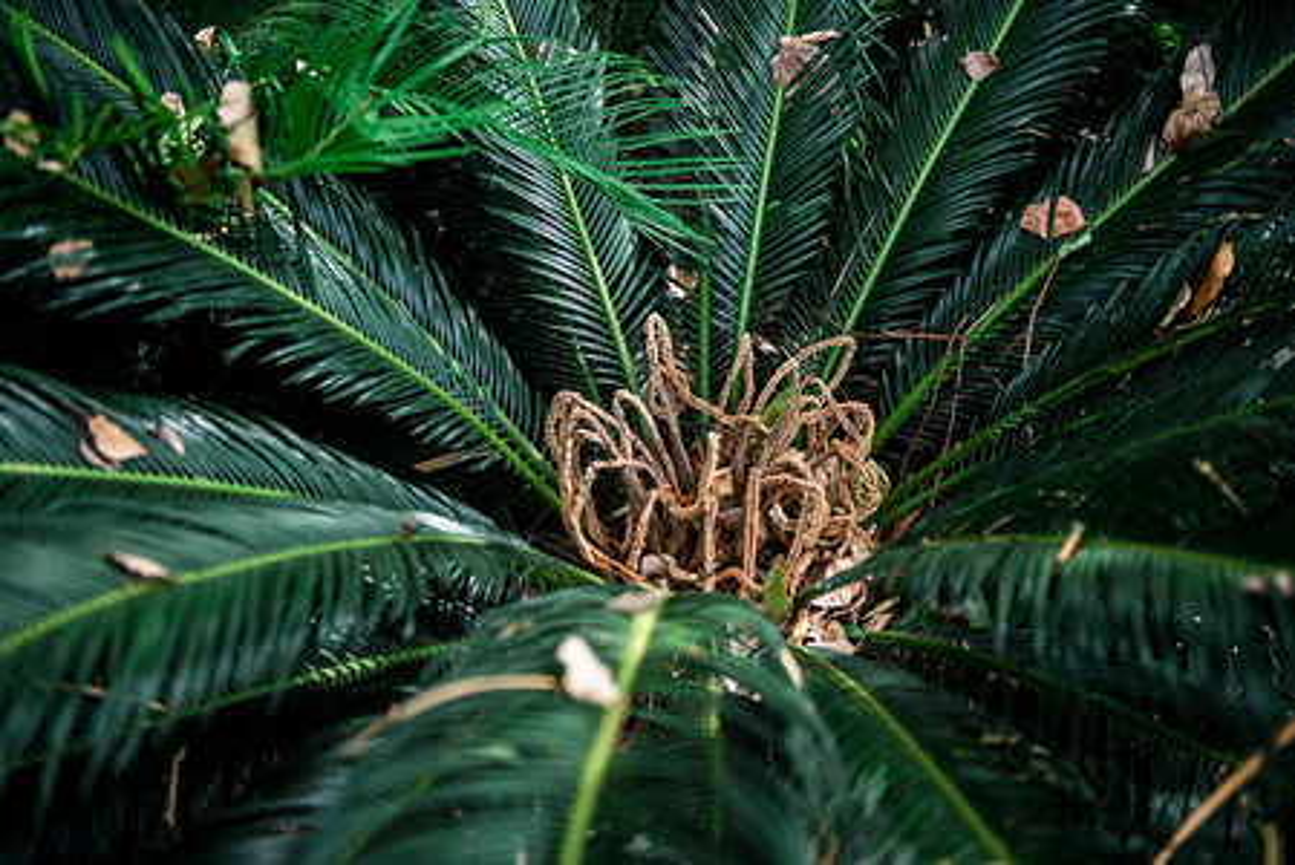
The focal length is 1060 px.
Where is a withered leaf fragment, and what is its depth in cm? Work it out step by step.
Location: (240, 134)
Edges: (232, 82), (252, 211)
Span in pixels = sqrt((252 - 232)^2 + (211 - 82)^2) = 131 px
True span: about 10.2 cm
Depth = focal length * true span / span in pixels = 1060 * 10.2 / 131 = 82.5 cm
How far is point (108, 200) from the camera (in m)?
0.878
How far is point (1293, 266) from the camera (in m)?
0.973
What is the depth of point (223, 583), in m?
0.729
